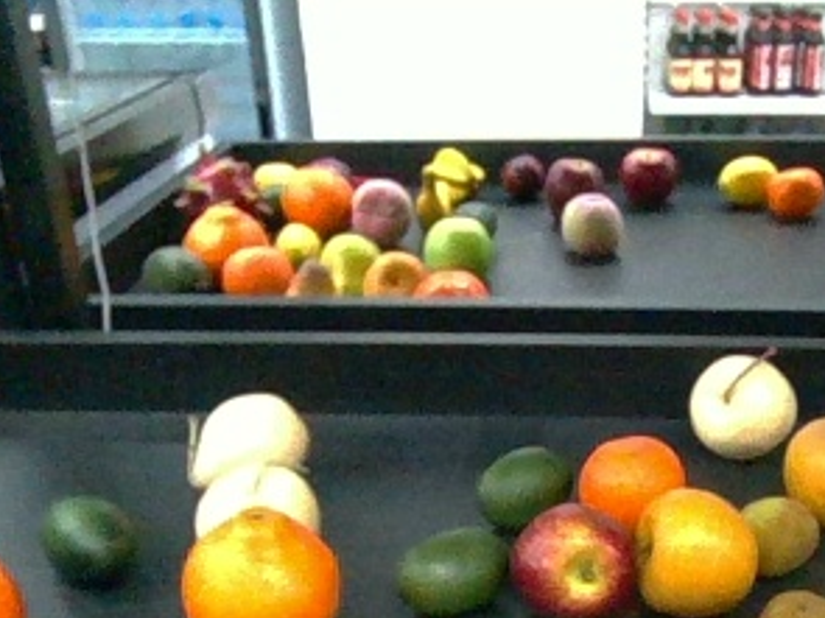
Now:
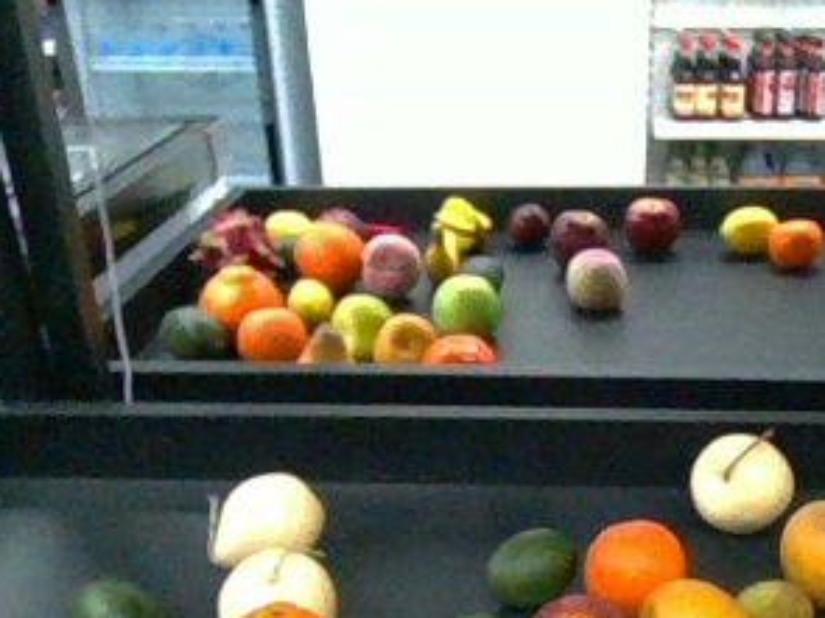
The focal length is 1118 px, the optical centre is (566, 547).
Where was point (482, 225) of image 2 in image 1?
[475, 176]
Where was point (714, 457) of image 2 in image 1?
[714, 378]
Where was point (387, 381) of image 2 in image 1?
[376, 312]
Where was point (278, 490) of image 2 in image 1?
[260, 408]
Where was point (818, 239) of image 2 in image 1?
[818, 186]
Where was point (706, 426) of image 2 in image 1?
[705, 351]
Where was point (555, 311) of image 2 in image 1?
[549, 255]
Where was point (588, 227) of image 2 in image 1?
[584, 174]
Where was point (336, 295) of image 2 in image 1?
[325, 237]
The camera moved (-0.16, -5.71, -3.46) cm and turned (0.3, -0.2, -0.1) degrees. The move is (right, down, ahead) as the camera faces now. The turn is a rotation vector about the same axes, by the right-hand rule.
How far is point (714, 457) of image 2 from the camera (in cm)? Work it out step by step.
In image 1: (714, 378)
Lens distortion: small
With the camera's turn undone = (714, 378) rotated by (-0.3, 0.2, 0.1) degrees = (718, 384)
Disparity in y = 384 − 457 = -73 px
Pixels from centre = 384 − 547 = -163 px
Depth = (focal length × move down − pixels from centre × move ahead) ÷ disparity = (1118 × (-5.71) − (-163) × (-3.46)) ÷ (-73) = (-6383.78 − 563.98) ÷ (-73) = -6947.76 ÷ (-73) = 95.2 cm
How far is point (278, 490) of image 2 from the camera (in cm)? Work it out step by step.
In image 1: (260, 408)
Lens distortion: small
With the camera's turn undone = (260, 408) rotated by (-0.3, 0.2, 0.1) degrees = (265, 414)
Disparity in y = 414 − 490 = -76 px
Pixels from centre = 414 − 547 = -133 px
Depth = (focal length × move down − pixels from centre × move ahead) ÷ disparity = (1118 × (-5.71) − (-133) × (-3.46)) ÷ (-76) = (-6383.78 − 460.18) ÷ (-76) = -6843.96 ÷ (-76) = 90.1 cm
